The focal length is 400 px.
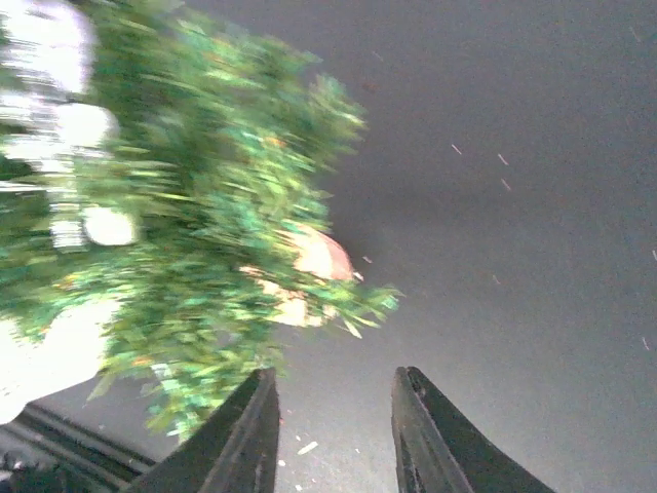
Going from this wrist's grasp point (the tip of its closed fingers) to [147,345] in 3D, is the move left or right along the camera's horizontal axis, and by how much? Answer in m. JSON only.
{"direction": "left", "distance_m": 0.073}

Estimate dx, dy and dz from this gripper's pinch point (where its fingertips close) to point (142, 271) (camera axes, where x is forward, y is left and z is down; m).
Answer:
(0.061, 0.074, -0.024)

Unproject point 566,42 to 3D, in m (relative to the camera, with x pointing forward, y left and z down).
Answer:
(0.350, -0.213, -0.181)

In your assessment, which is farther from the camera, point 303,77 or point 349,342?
point 303,77

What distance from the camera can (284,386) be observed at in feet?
1.30

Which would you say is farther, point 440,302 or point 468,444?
point 440,302

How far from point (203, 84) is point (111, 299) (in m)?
0.10

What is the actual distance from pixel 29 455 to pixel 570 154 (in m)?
0.71

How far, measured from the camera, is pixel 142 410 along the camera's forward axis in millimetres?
476

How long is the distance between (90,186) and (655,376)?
0.35m

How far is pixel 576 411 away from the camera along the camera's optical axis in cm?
28.5

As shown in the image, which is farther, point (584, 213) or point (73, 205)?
point (584, 213)

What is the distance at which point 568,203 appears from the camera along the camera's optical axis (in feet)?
1.05

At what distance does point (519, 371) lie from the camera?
307 millimetres

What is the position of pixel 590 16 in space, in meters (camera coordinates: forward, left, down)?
(0.346, -0.232, -0.201)

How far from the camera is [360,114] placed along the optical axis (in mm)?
432

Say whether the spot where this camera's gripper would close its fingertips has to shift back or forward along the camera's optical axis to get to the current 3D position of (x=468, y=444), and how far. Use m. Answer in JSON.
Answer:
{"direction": "back", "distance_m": 0.037}

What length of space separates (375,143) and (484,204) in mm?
129

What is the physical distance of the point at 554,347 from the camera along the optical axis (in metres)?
0.30

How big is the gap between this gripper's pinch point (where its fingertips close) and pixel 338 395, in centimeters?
29.3

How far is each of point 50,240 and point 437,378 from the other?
0.965 ft

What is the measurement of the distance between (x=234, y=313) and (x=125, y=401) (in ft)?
1.34

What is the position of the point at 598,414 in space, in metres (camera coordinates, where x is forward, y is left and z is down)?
(0.279, -0.193, 0.117)

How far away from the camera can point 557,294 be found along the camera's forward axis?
0.31m

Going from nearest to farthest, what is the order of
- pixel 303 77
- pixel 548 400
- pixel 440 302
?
pixel 548 400
pixel 440 302
pixel 303 77

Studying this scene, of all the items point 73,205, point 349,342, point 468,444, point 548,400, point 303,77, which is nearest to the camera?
point 468,444

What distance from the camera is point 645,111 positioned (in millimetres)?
310
